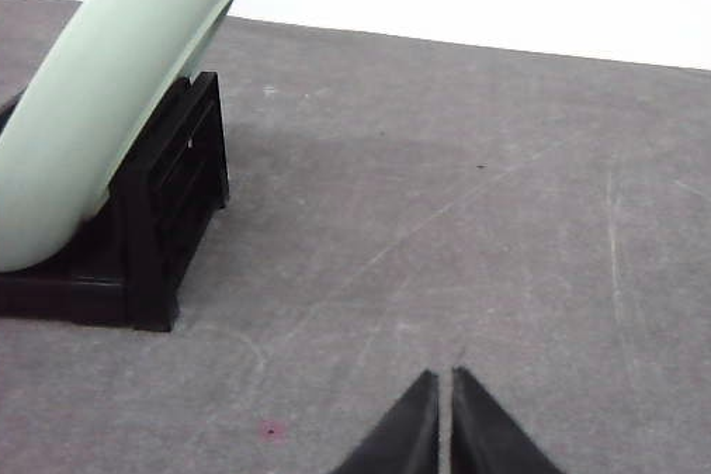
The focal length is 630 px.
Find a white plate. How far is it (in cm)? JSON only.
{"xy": [139, 35], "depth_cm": 20.6}
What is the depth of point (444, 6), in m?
0.662
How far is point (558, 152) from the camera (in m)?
0.489
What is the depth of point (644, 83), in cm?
65.2
